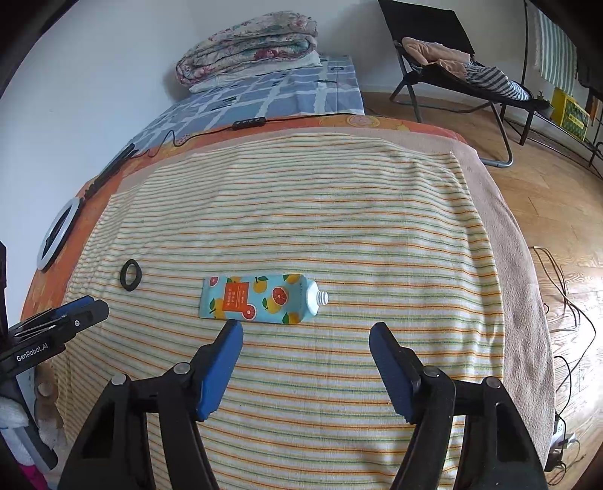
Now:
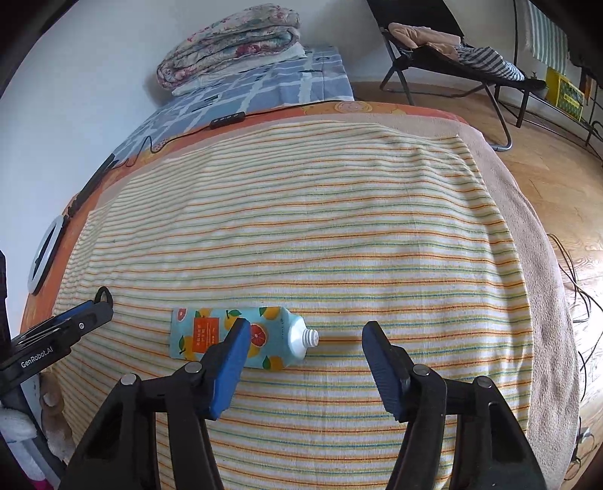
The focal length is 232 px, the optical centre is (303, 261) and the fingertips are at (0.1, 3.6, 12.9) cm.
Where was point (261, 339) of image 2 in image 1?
[283, 298]
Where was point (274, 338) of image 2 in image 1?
[293, 298]
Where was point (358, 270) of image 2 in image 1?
[360, 253]
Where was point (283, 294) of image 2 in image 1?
[301, 267]
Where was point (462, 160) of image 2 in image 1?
[452, 174]
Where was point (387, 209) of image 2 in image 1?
[385, 209]
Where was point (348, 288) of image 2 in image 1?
[351, 266]
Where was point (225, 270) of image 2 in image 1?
[253, 248]
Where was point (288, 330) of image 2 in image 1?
[306, 291]
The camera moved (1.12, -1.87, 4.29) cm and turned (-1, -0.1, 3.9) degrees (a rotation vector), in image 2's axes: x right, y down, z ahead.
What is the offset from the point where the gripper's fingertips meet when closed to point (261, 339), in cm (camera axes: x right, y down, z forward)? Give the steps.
Match in image 1: (283, 298)
Lens distortion: small
Corrected for the turn = (283, 298) rotated by (1, 0.1, -3.9) degrees = (286, 295)
Disparity in y = 295 - 339 = -44 px
Pixels from centre = 295 - 261 = 34 px
Depth = (focal length × move down - pixels from centre × move ahead) / disparity = (232 × (-1.87) - 34 × 4.29) / (-44) = (-433.84 - 145.86) / (-44) = -579.7 / (-44) = 13.2 cm
Right of the camera ≈ -2.5 cm
Down from the camera ≈ 4.6 cm
Offset = (right, down, depth) - fingertips = (-2.5, 4.6, 13.2) - (0.1, 3.6, 12.9) = (-2.6, 1.0, 0.3) cm
Between the fingers? maybe
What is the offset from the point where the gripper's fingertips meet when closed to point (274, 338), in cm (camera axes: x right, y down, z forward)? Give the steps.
Match in image 1: (293, 298)
Lens distortion: small
Corrected for the turn = (293, 298) rotated by (1, 0.1, -3.9) degrees = (296, 294)
Disparity in y = 294 - 338 = -44 px
Pixels from centre = 294 - 261 = 33 px
Depth = (focal length × move down - pixels from centre × move ahead) / disparity = (232 × (-1.87) - 33 × 4.29) / (-44) = (-433.84 - 141.57) / (-44) = -575.41 / (-44) = 13.1 cm
Right of the camera ≈ -1.7 cm
Down from the camera ≈ 4.6 cm
Offset = (right, down, depth) - fingertips = (-1.7, 4.6, 13.1) - (0.1, 3.6, 12.9) = (-1.8, 1.0, 0.2) cm
Between the fingers? yes
